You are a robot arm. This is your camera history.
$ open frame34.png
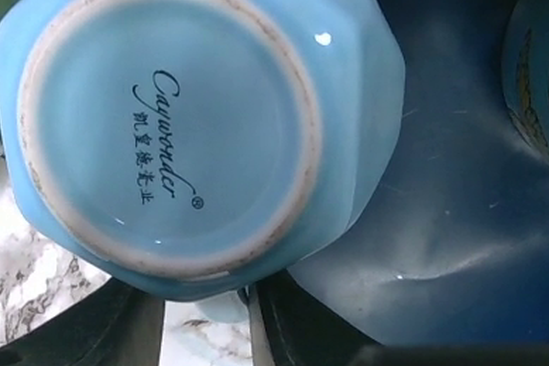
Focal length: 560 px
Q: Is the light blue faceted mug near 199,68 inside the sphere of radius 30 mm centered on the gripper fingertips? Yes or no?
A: No.
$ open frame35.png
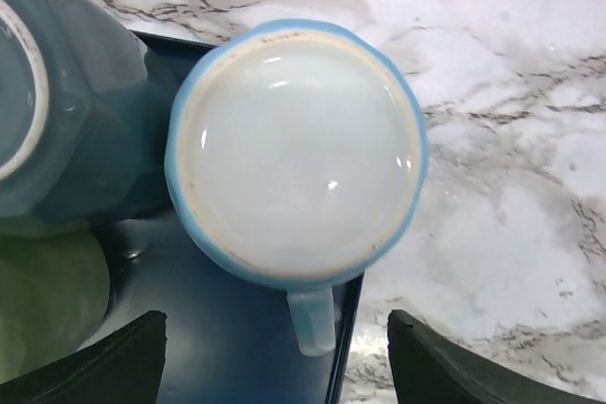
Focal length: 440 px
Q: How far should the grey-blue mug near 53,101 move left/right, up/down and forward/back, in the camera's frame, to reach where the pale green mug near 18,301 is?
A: 35 mm left / 49 mm down / 44 mm forward.
